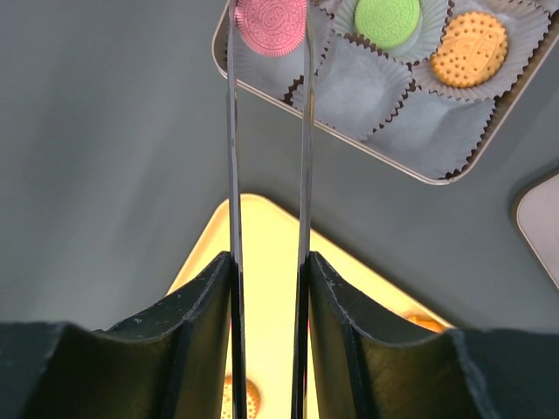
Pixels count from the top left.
- Which side of centre, left or right, is the only one the round orange cookie at [470, 54] is absent from?
Options: left | right
- left
- Pushing it toward the image centre, which direction does the round orange cookie at [470, 54] go: right or left?
Options: left | right
- left
- Of the gripper's right or left sides in the wrist camera view, which one has the green cookie at [387, 22]?
Options: left | right
- right
